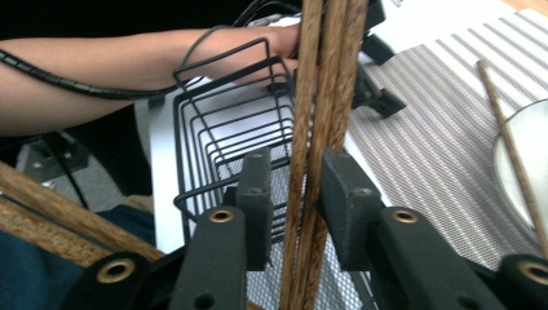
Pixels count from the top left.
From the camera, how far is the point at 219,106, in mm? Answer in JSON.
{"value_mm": 358}
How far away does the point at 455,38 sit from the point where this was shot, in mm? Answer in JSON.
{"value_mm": 363}
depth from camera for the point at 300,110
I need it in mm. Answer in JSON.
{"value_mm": 97}
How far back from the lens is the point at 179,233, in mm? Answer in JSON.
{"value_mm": 273}
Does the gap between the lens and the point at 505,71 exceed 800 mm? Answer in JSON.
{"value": false}
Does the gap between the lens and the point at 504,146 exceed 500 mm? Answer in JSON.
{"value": false}
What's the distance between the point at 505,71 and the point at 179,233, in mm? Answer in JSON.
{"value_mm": 401}
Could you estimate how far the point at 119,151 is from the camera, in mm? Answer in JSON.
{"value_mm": 433}
